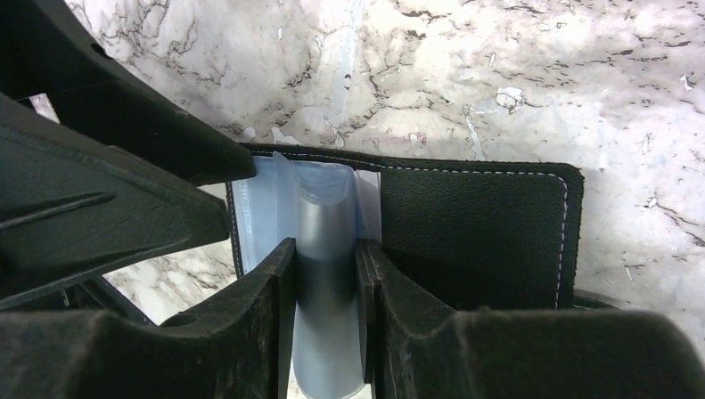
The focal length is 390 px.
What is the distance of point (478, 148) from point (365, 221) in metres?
0.048

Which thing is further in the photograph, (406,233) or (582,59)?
(406,233)

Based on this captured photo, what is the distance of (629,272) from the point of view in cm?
11.3

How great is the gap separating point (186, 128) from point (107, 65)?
1.53 inches

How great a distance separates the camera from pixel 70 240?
120 mm

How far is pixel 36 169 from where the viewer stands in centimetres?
10.9

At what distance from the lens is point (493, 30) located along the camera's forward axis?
0.119 meters

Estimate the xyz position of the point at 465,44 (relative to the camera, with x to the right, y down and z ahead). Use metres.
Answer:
(0.036, -0.050, 0.124)

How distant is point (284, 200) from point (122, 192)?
0.061 metres

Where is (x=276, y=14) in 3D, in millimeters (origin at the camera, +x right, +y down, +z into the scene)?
(-32, -79, 163)

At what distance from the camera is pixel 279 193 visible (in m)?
0.164

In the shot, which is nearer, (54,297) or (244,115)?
(244,115)

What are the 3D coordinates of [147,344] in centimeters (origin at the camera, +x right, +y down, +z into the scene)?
(-2.1, 1.5, 4.0)

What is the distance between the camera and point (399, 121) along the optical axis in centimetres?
14.3

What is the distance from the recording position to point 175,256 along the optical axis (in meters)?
0.251

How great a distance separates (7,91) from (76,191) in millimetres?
67

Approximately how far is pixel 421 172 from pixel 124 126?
0.123 m

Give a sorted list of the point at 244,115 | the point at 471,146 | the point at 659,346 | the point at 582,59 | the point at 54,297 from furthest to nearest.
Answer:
the point at 54,297 → the point at 244,115 → the point at 471,146 → the point at 582,59 → the point at 659,346

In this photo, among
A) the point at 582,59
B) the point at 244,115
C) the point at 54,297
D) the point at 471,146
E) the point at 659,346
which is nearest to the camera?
the point at 659,346

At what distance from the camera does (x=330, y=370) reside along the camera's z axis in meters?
0.151

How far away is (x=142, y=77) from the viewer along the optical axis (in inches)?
8.98

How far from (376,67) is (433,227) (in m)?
0.062
